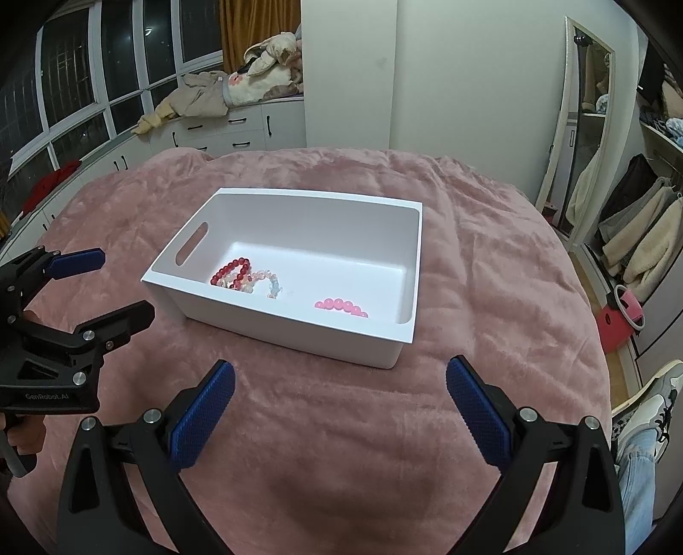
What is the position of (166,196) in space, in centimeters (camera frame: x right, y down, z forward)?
(-41.0, -20.7, 49.3)

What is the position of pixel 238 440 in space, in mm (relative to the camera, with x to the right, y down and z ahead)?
(-102, 156, 214)

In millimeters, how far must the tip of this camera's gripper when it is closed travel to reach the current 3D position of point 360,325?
64

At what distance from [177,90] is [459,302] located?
2.135 meters

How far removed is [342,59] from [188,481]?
4.148ft

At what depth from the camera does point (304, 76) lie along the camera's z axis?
33.23 inches

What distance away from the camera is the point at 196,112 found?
3.938 feet

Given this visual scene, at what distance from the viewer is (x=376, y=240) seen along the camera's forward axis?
0.335m

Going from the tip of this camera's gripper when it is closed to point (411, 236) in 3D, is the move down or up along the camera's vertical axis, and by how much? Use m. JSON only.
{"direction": "up", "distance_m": 0.095}

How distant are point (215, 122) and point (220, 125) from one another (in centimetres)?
4.0

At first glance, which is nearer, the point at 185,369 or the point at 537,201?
the point at 185,369

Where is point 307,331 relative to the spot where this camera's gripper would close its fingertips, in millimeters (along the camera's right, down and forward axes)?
(-31, 6, 101)

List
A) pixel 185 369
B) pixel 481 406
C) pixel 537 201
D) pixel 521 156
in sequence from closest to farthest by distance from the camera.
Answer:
pixel 481 406
pixel 185 369
pixel 521 156
pixel 537 201

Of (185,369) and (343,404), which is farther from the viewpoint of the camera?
(185,369)

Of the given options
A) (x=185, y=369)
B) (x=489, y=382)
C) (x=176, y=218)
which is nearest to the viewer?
(x=489, y=382)

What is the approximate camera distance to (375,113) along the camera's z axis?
3.084 ft

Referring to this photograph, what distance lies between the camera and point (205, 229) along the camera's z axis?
35.7 cm

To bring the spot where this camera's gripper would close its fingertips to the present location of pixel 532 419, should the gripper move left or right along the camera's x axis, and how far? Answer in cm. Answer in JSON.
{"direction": "right", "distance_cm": 5.9}

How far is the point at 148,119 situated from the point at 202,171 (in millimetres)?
1610

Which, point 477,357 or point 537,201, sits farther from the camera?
point 537,201

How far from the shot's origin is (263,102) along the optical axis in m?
1.209

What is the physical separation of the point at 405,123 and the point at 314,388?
1.154 metres

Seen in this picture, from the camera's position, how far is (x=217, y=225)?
1.175 ft

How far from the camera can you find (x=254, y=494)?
6.83 inches

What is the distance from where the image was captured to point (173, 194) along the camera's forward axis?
49.1 centimetres

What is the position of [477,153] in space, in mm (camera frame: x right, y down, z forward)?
(654, -628, 1022)

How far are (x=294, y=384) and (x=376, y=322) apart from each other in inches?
4.75
